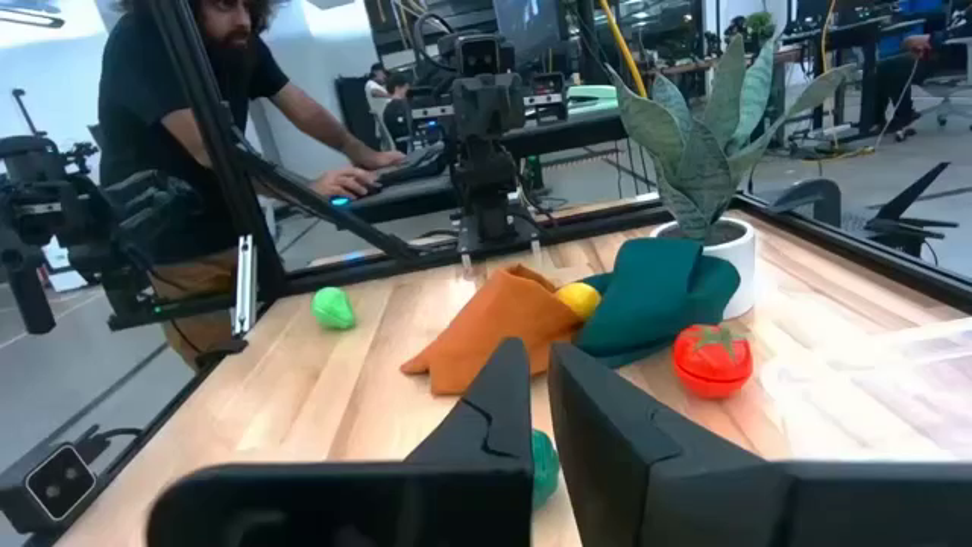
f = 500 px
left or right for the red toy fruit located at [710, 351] right
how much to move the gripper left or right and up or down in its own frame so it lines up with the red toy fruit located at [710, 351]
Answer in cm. right by 15, down by 12
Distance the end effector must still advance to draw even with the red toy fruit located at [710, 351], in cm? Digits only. 22
